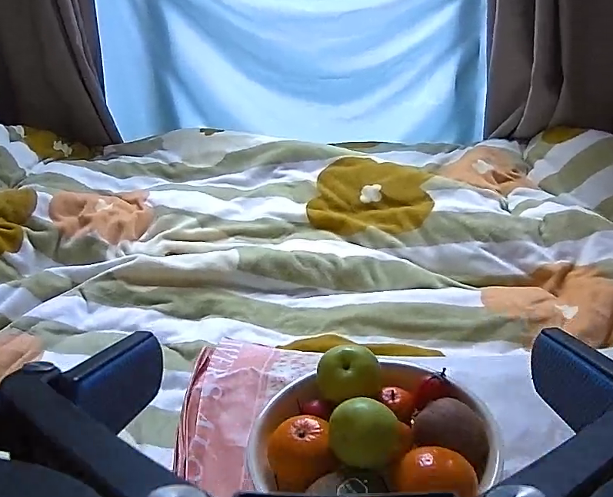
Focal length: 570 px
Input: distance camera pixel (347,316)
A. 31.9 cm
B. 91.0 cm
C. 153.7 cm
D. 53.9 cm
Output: B. 91.0 cm
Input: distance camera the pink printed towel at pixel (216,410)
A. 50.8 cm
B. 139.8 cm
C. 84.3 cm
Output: A. 50.8 cm
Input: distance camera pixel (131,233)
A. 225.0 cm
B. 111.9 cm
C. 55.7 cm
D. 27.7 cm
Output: B. 111.9 cm
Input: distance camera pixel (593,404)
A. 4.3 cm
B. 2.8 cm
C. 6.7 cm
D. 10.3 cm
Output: D. 10.3 cm
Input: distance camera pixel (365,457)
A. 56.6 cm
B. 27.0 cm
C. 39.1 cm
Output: C. 39.1 cm
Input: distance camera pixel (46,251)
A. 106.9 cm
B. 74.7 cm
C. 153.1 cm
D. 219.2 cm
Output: A. 106.9 cm
